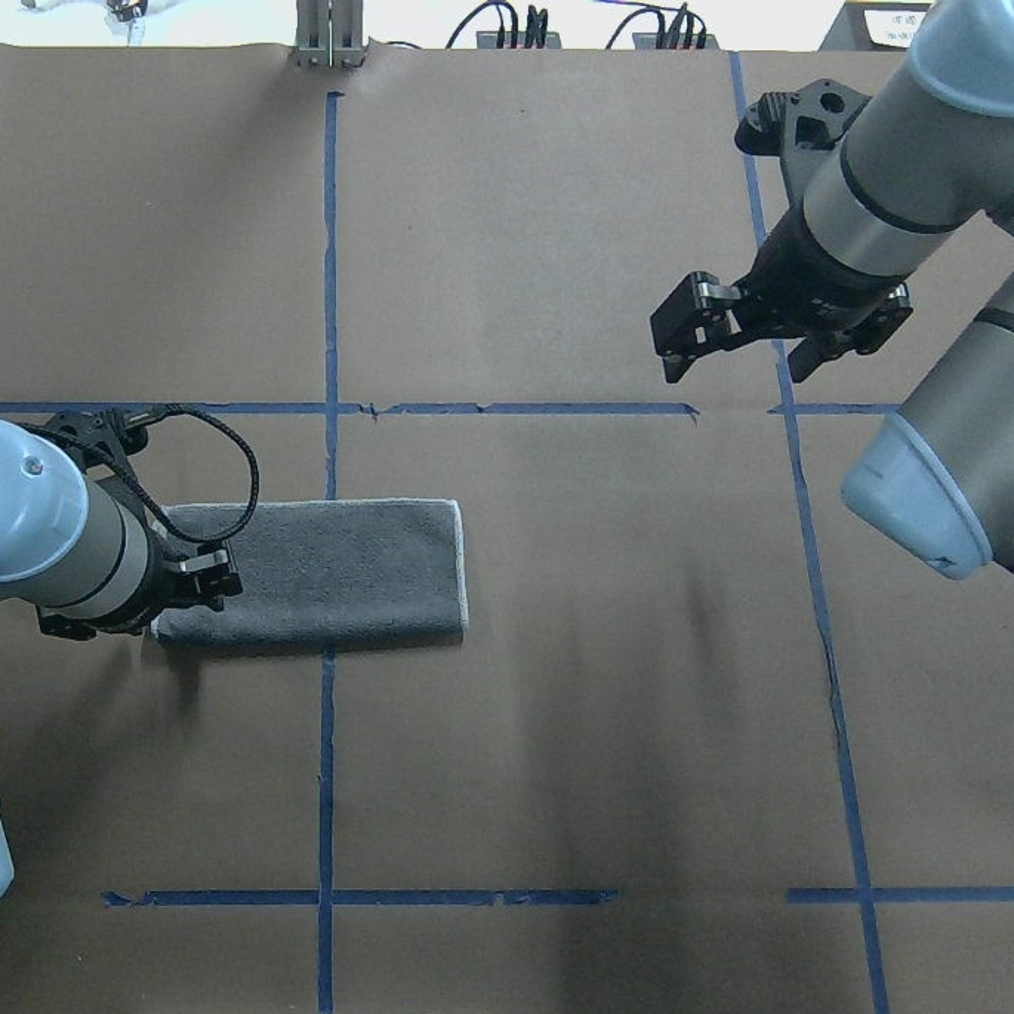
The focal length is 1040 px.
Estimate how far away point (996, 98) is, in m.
0.436
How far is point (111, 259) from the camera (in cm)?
94.6
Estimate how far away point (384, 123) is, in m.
1.012
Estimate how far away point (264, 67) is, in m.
1.025
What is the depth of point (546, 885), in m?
0.761
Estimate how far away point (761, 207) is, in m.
0.975
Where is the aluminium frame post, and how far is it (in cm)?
(329, 33), 99.1 cm
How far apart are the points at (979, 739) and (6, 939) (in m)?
0.745
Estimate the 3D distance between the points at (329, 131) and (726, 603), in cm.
57.7
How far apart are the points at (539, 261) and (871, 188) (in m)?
0.458
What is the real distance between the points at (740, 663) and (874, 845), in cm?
16.0
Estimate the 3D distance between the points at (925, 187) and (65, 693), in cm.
65.4
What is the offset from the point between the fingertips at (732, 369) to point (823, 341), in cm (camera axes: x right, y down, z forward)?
3.3, -0.7, -6.9
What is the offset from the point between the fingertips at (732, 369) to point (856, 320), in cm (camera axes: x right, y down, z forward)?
2.6, -0.8, -12.8
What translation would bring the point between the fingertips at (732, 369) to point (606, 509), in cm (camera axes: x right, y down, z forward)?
-5.5, 9.6, 13.6
